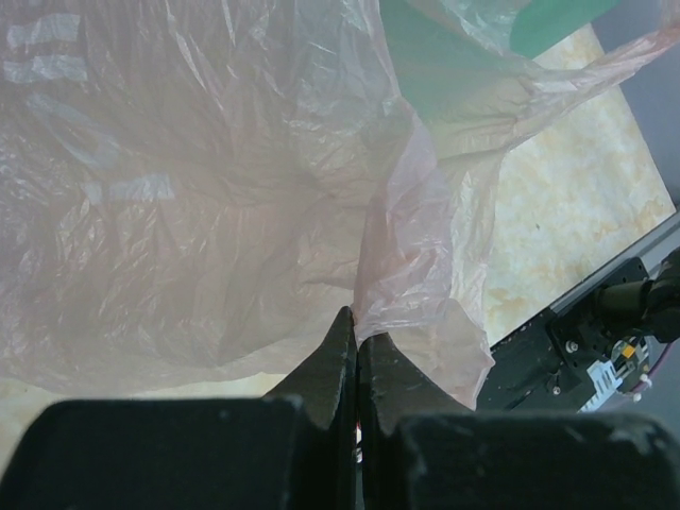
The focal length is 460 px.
how much farther the spot at (602,291) is than the spot at (99,294)	219 millimeters
straight-line distance the spot at (602,291) to the spot at (167,312)	477 millimeters
distant one of the spot at (631,436), the spot at (111,330)	the spot at (111,330)
